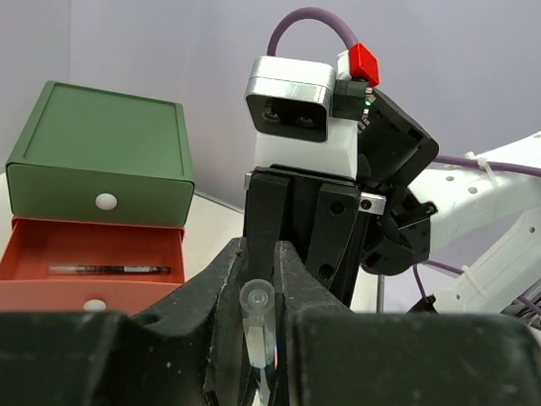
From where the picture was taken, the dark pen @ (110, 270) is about 19.0 inches away.
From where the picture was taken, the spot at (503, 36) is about 22.8 inches away.
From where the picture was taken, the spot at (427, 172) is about 13.6 inches away.
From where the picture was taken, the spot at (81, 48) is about 30.2 inches away.
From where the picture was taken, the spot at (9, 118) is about 27.6 inches away.
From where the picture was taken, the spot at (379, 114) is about 10.3 inches away.
